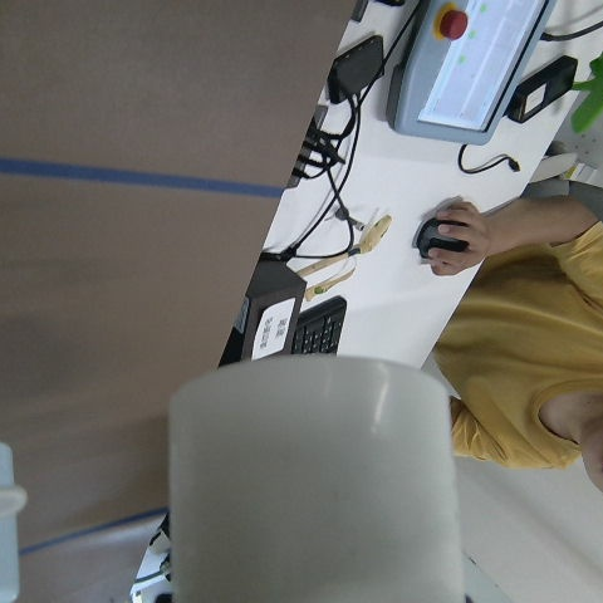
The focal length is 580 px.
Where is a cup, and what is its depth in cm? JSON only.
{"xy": [310, 484], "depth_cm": 11.4}
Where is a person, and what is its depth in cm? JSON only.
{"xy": [537, 339], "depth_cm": 116.7}
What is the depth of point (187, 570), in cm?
12.4
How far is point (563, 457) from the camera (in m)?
1.150
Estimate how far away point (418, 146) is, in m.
0.757
